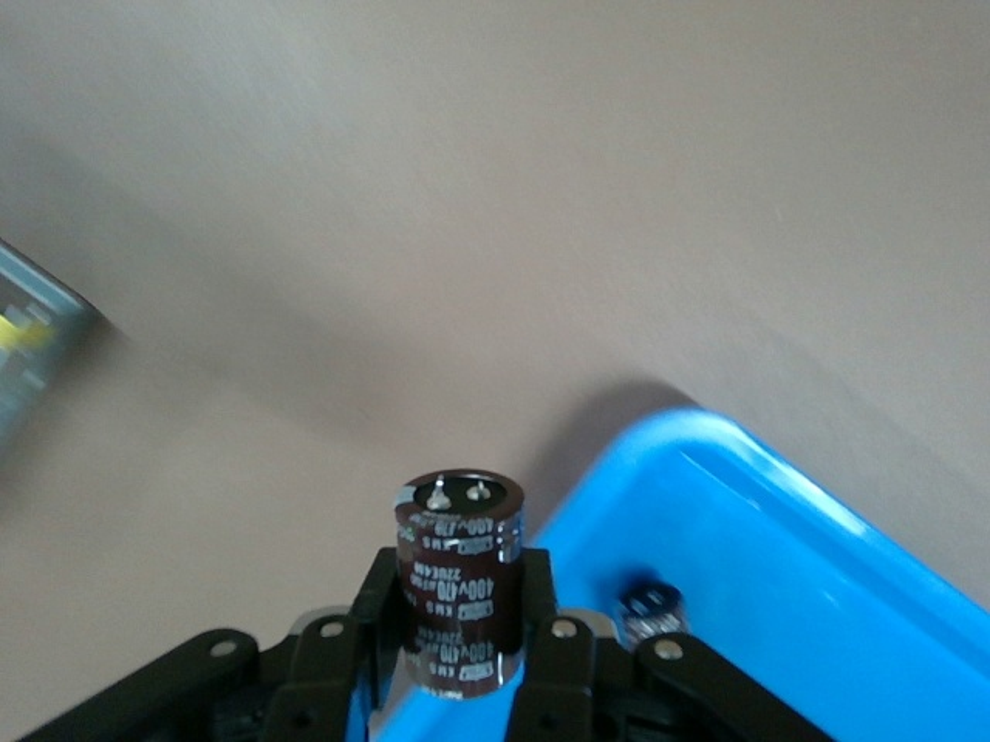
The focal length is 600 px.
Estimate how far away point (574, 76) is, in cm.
23.8
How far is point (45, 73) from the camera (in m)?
0.238
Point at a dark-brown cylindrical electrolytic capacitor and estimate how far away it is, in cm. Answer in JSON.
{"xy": [458, 517], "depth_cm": 12.7}
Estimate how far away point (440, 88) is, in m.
0.239
